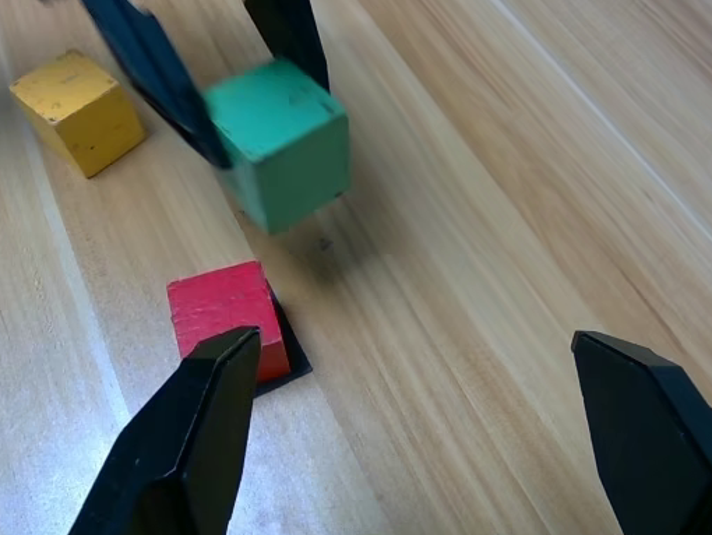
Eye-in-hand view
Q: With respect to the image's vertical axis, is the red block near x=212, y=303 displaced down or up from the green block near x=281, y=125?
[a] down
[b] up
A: a
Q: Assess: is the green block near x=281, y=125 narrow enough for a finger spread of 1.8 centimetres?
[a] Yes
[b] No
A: b
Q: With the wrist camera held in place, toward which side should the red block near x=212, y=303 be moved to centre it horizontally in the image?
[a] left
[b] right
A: b
